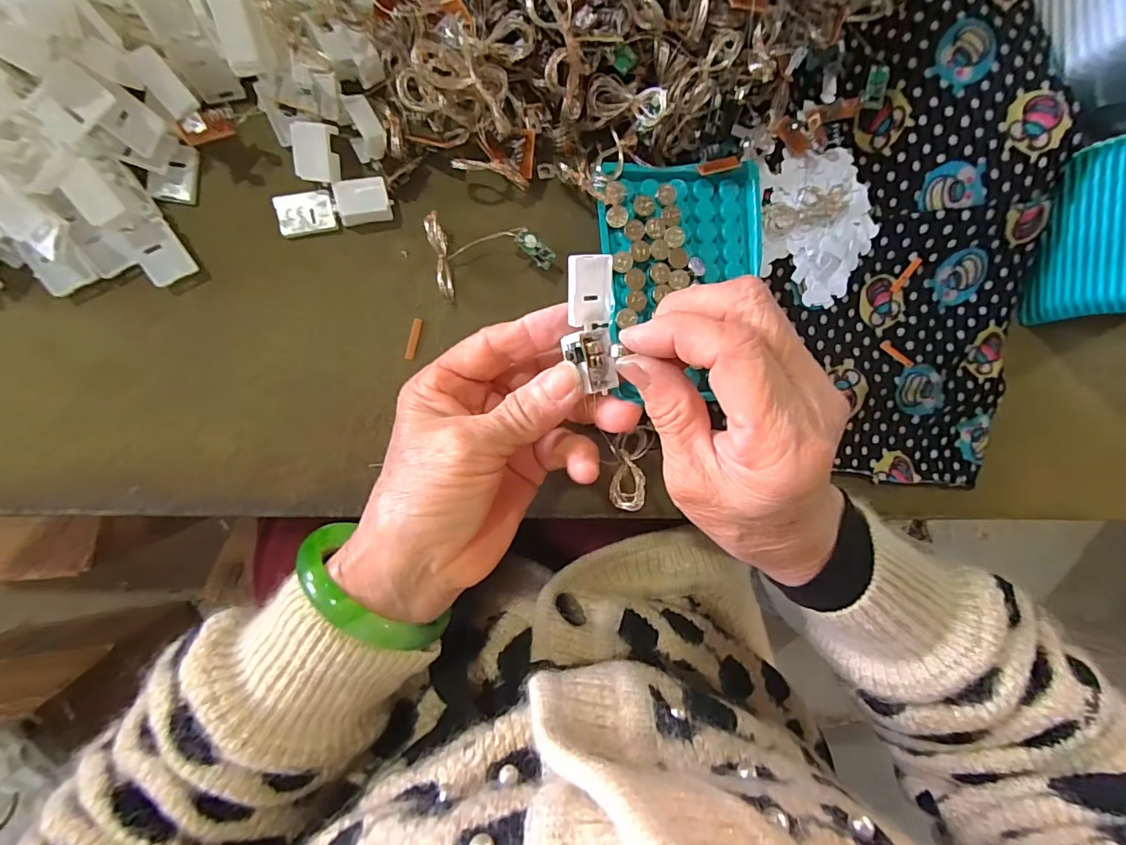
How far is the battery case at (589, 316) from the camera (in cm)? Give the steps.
Opposite edges: (584, 255), (591, 395)
True span ~ 5.7 cm
Span in pixels = sqrt((591 - 584)**2 + (395 - 255)**2) = 140 px
Focal length ~ 490 px
Depth = focal length * true span / span in pixels = 490 * 5.7 / 140 = 19.9 cm
